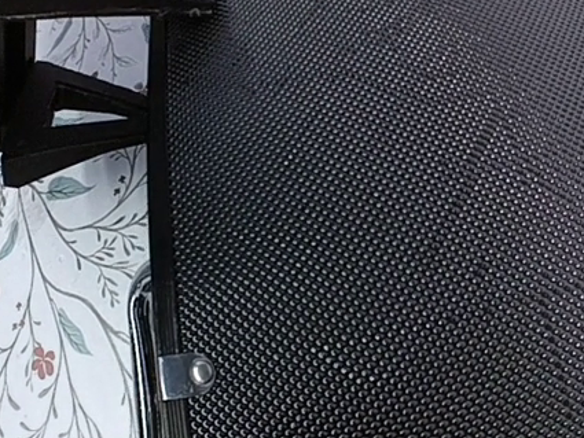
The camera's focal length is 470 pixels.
What is the Euclidean distance between point (x=546, y=142) and point (x=116, y=269)? Report lengths in mm. Digits only.
Answer: 173
Between point (x=191, y=2) and point (x=580, y=105), how far is it? Report lengths in mm. Digits only.
Answer: 127
Estimate depth: point (x=546, y=142). Report lengths in mm. Digits only.
Answer: 111
Please report the distance between the lens and point (x=116, y=269). Report lengths in mm. Digits only.
Answer: 195
